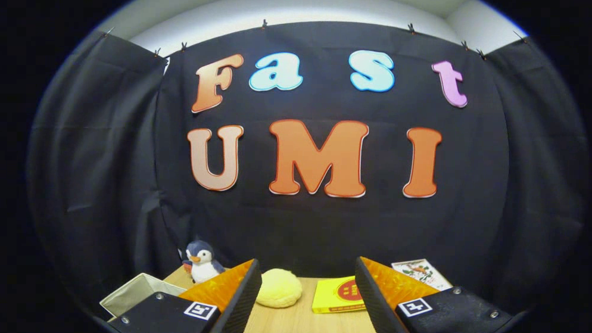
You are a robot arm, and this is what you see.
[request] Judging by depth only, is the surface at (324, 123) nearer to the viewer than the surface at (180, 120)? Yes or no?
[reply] Yes
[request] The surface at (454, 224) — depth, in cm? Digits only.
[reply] 60.3
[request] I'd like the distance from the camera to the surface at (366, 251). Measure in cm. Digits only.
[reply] 68.0
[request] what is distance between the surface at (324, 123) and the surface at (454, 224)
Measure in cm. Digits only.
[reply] 74.3
